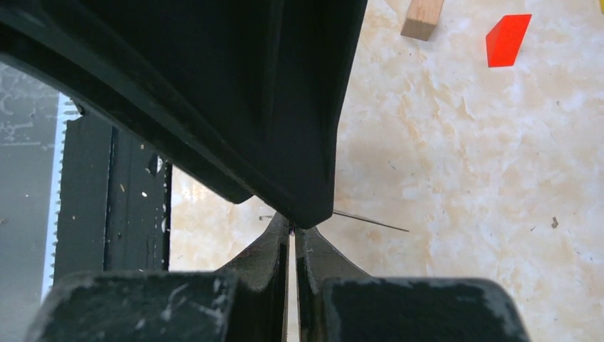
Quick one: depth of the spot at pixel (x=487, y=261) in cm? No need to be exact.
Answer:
Approximately 29 cm.
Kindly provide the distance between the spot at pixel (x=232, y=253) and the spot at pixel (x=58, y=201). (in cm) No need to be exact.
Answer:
My estimate is 20 cm.
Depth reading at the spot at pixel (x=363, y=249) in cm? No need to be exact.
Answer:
That's 30 cm.
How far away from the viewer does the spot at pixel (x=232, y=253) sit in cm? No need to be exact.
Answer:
I'd estimate 31 cm.
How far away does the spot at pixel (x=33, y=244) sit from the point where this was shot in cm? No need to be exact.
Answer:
32 cm, roughly.
